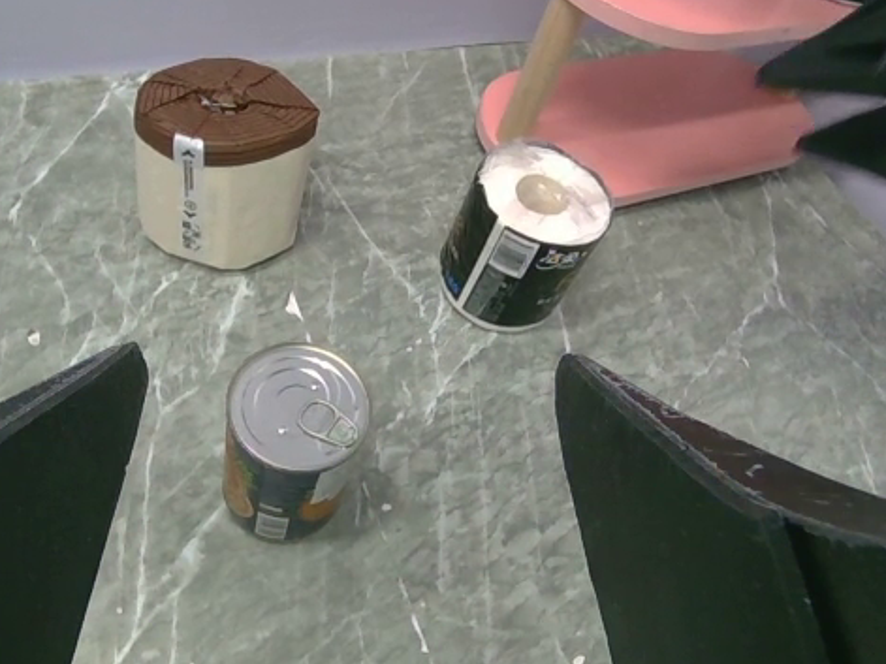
On the horizontal axis of the image, the gripper is positioned relative to the black-printed roll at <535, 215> on the left.
The brown lid sits, compared with the black-printed roll, to the left in the photo.
Looking at the image, the black-printed roll is positioned relative to the brown lid in this vertical direction: down.
For the can at <296, 399> to end up where the brown lid at <237, 106> is, the camera-frame move is 2 in to the left, 7 in up and 5 in forward.
